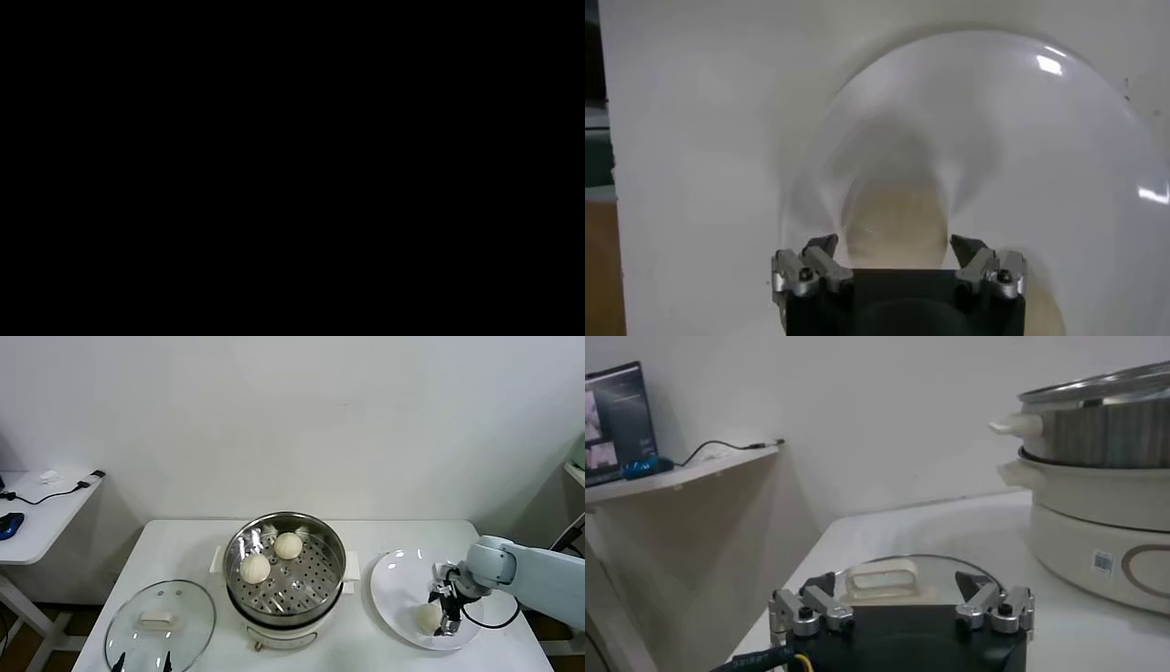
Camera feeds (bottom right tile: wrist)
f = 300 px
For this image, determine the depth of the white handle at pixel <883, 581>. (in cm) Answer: 34.6cm
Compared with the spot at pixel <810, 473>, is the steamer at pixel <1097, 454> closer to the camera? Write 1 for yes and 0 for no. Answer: 1
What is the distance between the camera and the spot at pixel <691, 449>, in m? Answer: 0.772m
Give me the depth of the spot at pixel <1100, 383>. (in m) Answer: 0.248m
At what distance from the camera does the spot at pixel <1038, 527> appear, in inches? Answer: 14.8in
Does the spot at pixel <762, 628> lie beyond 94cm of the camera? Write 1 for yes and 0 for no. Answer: 0
